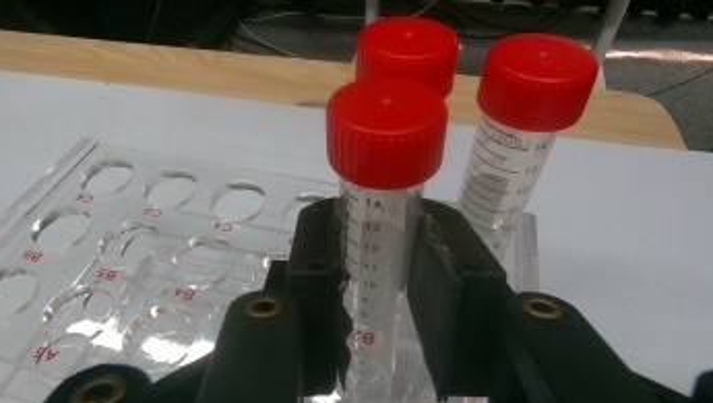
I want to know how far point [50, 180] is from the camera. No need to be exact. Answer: I'd estimate 14 centimeters.
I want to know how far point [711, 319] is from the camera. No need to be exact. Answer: I'd estimate 19 centimeters.
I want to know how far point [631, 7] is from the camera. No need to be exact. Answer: I'd estimate 182 centimeters.
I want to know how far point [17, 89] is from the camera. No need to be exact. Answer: I'd estimate 32 centimeters.
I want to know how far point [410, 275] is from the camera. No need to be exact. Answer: I'd estimate 9 centimeters.
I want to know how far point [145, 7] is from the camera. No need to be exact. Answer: I'd estimate 136 centimeters.
